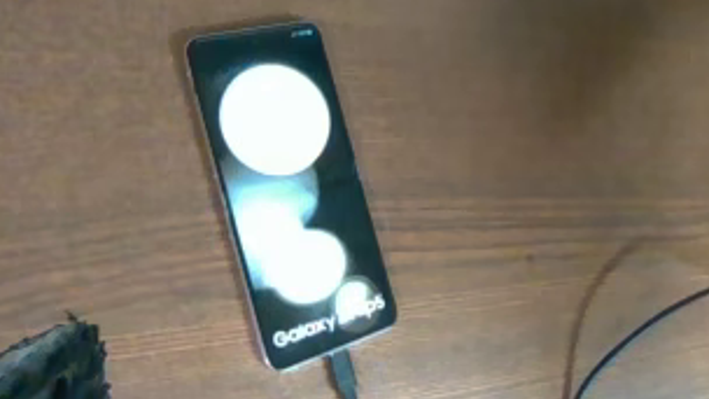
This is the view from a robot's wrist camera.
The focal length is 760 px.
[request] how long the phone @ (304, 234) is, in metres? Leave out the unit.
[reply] 0.165
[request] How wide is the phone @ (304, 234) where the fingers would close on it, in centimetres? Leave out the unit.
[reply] 6.9
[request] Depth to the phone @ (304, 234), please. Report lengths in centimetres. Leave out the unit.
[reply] 37.6
